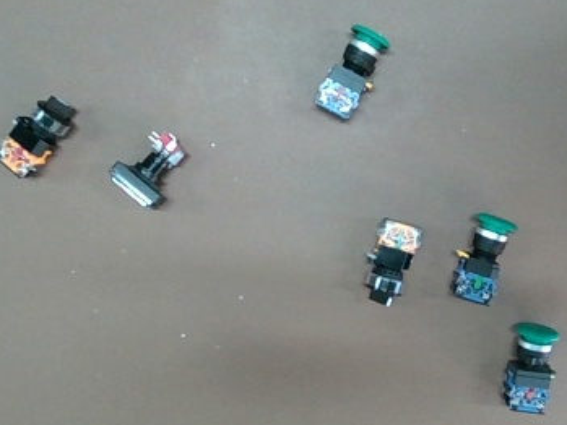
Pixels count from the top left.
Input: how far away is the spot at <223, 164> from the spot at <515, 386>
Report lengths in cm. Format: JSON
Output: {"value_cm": 33.7}
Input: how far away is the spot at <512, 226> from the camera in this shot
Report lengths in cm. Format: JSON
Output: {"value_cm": 55.3}
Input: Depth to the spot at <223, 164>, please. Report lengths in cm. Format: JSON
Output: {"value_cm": 58.8}
